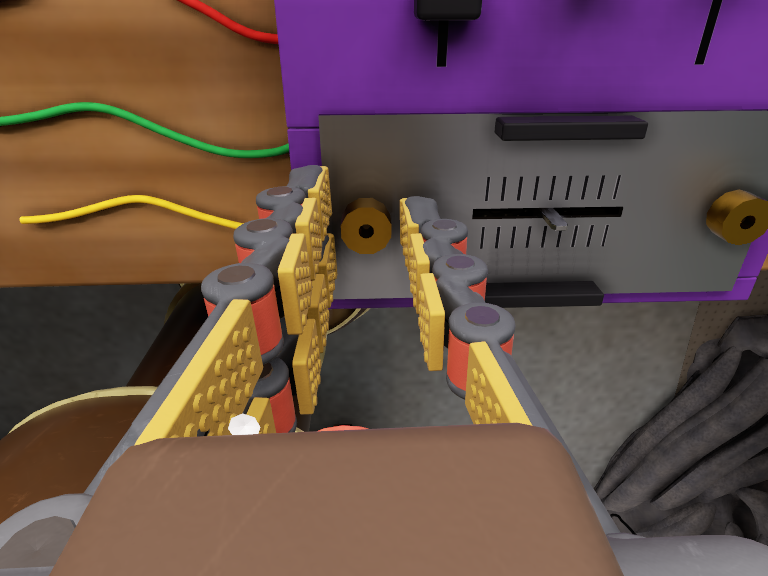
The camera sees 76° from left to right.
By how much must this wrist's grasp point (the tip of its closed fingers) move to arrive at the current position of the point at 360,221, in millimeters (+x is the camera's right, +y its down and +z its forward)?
(-3, -9, 9)

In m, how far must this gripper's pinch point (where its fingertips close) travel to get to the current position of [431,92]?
0.059

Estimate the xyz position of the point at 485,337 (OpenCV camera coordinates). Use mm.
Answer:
(22, 11, 105)

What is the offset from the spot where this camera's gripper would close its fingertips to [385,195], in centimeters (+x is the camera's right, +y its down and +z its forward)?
(0.7, -2.1, 2.0)

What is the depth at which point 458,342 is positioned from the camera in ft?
0.356

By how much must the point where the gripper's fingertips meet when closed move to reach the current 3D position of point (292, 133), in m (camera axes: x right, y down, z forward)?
(-0.027, -0.041, 0.010)

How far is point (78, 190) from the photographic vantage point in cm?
25.7

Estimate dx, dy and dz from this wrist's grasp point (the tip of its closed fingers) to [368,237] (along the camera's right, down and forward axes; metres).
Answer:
(0.000, -0.004, 0.013)

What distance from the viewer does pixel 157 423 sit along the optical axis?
69 millimetres

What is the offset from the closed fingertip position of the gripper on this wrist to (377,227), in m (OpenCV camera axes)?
(0.004, -0.007, 0.010)

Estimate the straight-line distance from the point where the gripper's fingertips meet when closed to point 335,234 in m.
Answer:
0.031

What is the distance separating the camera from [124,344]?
137.4 cm

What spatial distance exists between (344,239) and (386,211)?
0.062 feet

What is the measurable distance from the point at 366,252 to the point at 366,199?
2.0cm

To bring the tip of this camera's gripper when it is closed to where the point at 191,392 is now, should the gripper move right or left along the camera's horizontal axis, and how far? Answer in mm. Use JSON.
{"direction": "left", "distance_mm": 23}

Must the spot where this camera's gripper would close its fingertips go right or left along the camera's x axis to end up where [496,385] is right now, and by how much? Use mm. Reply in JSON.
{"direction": "right", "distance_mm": 27}

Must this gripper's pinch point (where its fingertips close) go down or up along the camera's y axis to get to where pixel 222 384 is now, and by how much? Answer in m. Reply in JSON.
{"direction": "down", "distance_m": 0.032}

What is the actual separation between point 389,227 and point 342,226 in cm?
1.7

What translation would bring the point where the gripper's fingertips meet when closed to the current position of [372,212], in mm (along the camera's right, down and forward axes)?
(2, -12, 7)

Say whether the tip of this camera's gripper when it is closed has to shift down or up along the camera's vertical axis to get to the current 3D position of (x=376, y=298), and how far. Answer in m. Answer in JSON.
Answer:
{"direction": "down", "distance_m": 0.020}
